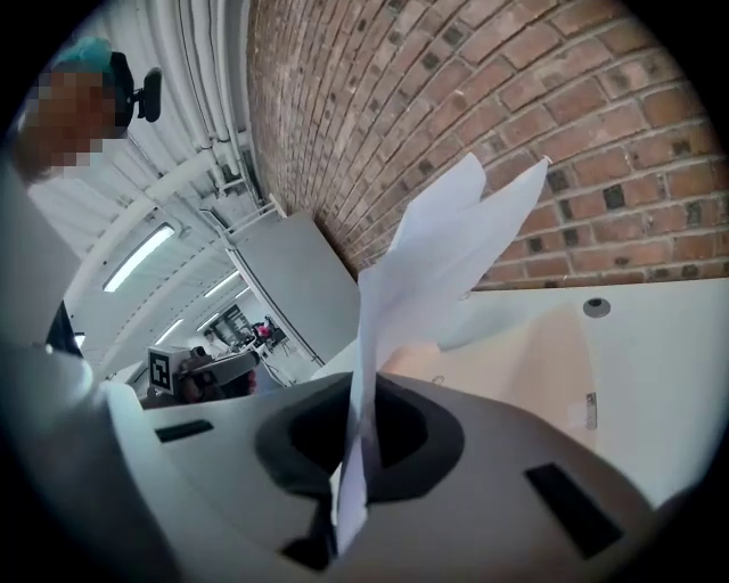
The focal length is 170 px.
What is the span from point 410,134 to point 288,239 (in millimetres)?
865

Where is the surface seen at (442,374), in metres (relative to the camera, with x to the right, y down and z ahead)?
(0.172, 0.186, 0.335)

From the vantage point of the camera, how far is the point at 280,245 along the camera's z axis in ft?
3.170

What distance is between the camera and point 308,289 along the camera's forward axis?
102.0 cm

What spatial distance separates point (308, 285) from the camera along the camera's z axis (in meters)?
1.021

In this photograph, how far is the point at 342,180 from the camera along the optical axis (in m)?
0.689

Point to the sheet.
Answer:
(444,263)

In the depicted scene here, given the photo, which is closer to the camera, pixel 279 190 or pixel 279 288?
pixel 279 288

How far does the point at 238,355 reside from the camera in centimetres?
21.5

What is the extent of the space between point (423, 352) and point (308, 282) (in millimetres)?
804

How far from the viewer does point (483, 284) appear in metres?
0.475

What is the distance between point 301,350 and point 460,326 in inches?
35.14

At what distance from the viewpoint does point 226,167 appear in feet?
4.222

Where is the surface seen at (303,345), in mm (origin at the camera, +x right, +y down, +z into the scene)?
(-365, 345, 990)

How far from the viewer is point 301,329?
0.993 metres

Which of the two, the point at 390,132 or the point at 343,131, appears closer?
the point at 390,132

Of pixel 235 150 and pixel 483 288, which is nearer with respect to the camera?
pixel 483 288

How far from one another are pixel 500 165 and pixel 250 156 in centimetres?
229.4
